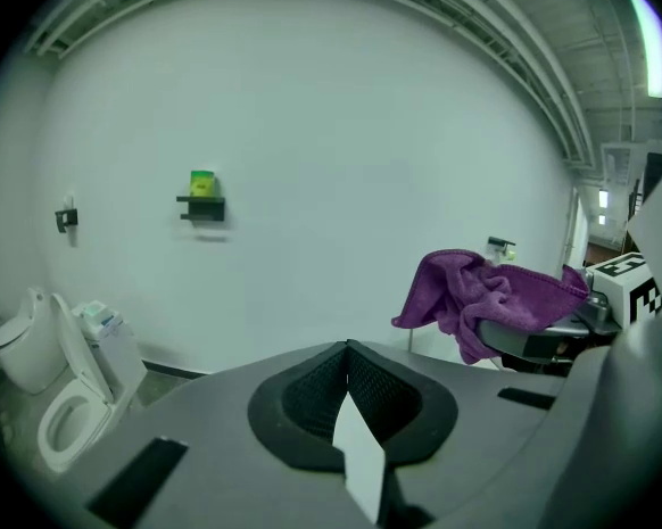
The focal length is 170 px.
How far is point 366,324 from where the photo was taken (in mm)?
975

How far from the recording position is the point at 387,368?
7.4 cm

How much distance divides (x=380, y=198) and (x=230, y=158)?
2.284 feet

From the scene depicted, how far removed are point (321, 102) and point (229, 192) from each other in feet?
1.855

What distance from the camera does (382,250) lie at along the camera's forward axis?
2.758ft

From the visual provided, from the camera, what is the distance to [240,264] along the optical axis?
2.432ft

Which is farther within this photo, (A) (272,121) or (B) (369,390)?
(A) (272,121)

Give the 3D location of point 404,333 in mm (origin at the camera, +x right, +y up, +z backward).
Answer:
(485, -471, -1050)

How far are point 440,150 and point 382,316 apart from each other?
3.320ft

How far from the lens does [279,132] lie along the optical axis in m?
0.595

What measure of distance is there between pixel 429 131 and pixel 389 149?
0.947 feet

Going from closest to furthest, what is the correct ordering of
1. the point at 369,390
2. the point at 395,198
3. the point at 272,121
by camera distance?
the point at 369,390 → the point at 272,121 → the point at 395,198

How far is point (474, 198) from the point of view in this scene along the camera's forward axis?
32.93 inches

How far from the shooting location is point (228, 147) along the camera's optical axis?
57.8 cm

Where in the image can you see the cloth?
[485, 296]

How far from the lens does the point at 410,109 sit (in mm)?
626

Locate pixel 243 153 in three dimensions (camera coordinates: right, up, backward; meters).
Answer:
(-0.372, 0.464, -0.599)

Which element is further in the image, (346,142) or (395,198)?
(395,198)
